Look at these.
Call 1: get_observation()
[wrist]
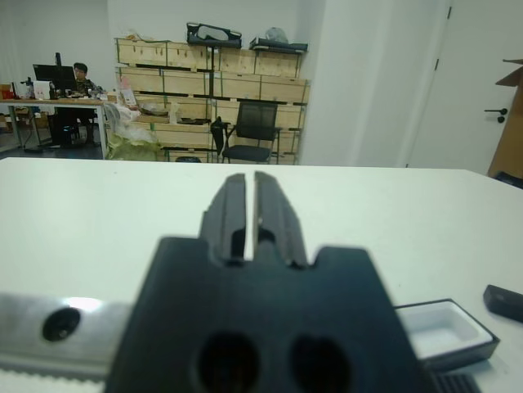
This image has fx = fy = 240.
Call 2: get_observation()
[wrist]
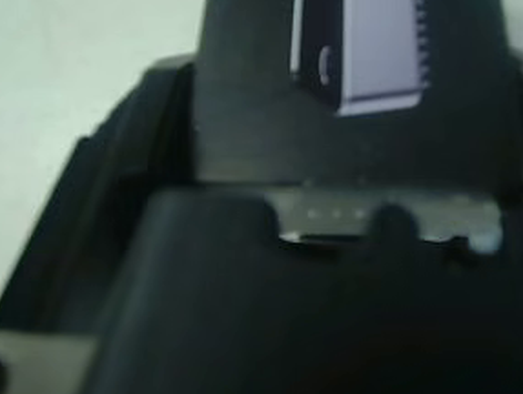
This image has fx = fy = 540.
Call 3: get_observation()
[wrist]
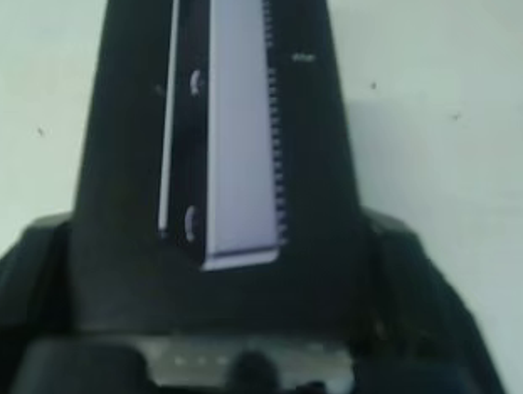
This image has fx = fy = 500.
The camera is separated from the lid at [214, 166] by ten centimetres.
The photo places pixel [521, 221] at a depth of eighteen centimetres.
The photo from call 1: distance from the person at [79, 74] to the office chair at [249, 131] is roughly two hundred eighteen centimetres
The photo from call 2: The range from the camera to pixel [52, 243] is eight centimetres.
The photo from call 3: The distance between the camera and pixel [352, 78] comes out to twenty centimetres.
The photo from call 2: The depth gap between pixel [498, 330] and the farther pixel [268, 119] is four centimetres.
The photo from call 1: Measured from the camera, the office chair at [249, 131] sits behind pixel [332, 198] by one hundred sixty-six centimetres.
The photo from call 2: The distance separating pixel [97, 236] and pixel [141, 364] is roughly three centimetres.
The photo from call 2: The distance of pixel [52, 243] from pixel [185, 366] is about three centimetres.
